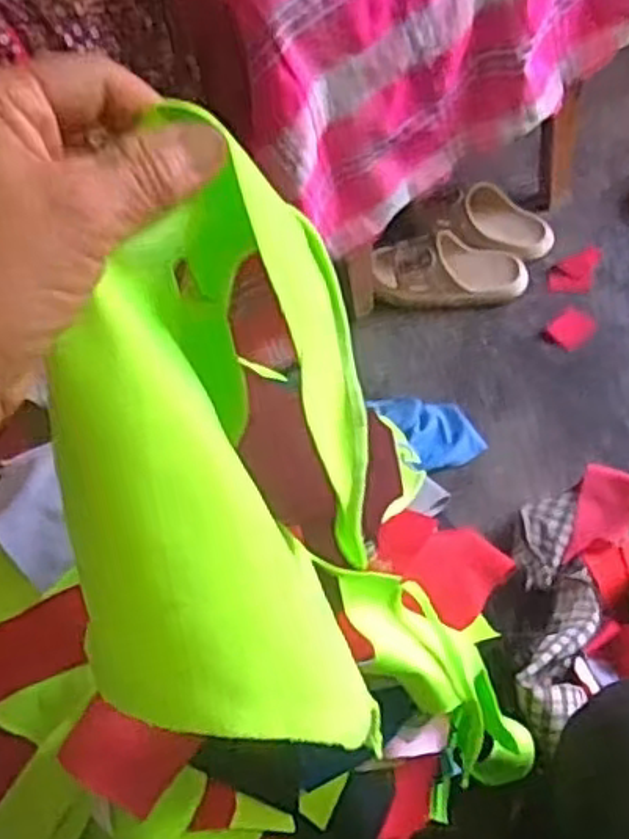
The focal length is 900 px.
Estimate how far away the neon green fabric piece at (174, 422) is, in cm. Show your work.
Edges: (228, 138), (244, 740)
Physical size ≈ 21.8 cm
Size in pixels = sqrt((244 - 228)^2 + (740 - 138)^2) = 602 px
Distance = focal length * physical size / size in pixels = 900 * 21.8 / 602 = 32.6 cm
